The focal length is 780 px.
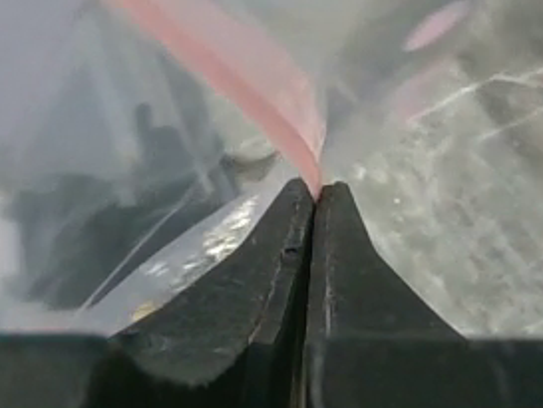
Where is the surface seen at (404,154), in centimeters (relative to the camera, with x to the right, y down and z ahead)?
(8.2, -3.1, 47.4)

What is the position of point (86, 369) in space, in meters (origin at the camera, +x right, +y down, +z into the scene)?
(-0.008, 0.007, 0.036)

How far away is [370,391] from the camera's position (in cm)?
3.3

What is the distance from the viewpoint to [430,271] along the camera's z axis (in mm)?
460

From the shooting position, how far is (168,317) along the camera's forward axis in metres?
0.09

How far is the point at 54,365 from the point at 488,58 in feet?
1.39

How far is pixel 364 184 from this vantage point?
1.637 ft

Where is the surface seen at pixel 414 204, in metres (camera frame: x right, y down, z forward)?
(0.087, 0.000, 0.469)

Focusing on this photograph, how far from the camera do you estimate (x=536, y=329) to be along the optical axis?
408mm

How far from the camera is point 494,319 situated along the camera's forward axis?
427 millimetres

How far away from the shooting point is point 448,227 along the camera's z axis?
0.45m

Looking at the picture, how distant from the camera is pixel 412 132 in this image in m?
0.47

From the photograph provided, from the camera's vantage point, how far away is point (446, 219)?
452 mm
